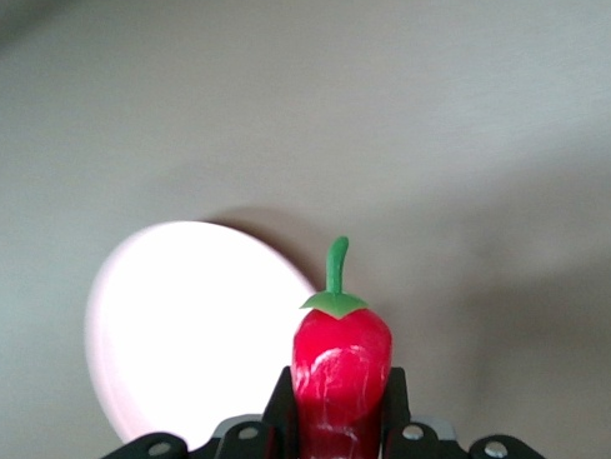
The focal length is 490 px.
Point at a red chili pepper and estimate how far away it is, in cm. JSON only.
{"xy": [340, 374], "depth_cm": 13.2}
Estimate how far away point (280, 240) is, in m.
0.318
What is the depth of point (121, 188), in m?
0.353
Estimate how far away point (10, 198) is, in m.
0.392
